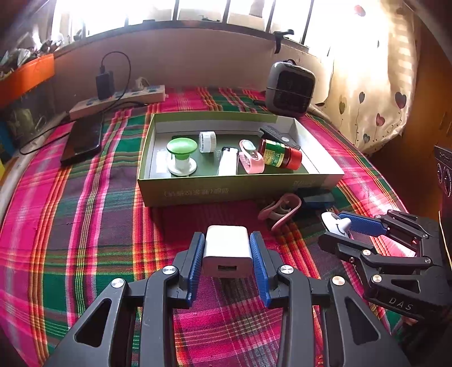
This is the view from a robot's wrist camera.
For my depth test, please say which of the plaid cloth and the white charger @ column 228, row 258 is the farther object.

The plaid cloth

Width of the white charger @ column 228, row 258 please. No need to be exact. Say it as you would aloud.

Three centimetres

